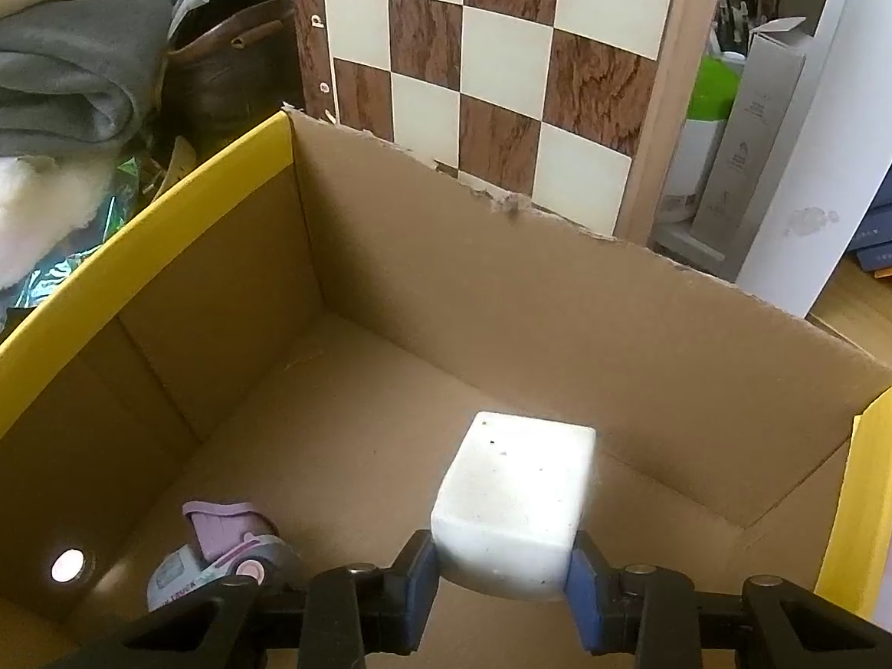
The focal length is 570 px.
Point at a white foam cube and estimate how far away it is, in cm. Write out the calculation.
Pixel: (510, 501)
Edge pixels: (439, 492), (580, 519)
Size in the image = √((580 - 439)² + (519 - 492)²) = 144 px
True size ≈ 3.5 cm
Depth = focal length × true size / size in the image = 570 × 3.5 / 144 = 13.9 cm
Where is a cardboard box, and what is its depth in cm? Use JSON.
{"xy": [778, 44], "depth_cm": 22.1}
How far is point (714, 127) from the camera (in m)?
0.280
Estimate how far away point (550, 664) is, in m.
0.202
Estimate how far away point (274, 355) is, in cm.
26.1
